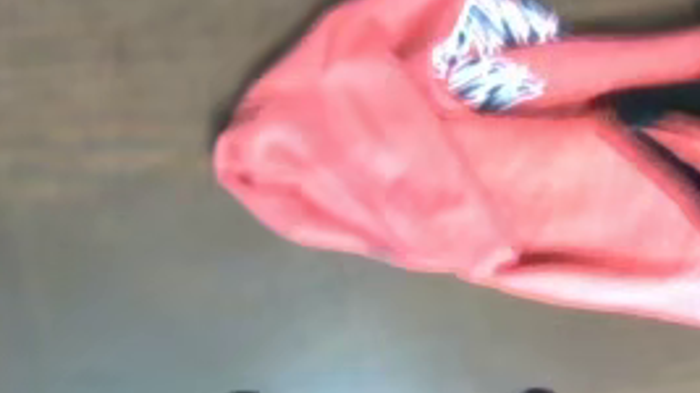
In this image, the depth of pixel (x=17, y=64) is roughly 460 millimetres.
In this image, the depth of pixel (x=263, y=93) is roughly 466 millimetres.
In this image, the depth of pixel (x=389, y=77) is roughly 467 millimetres.
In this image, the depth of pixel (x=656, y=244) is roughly 483 millimetres.
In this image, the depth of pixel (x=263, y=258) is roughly 474 millimetres.
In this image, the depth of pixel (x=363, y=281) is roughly 482 millimetres.
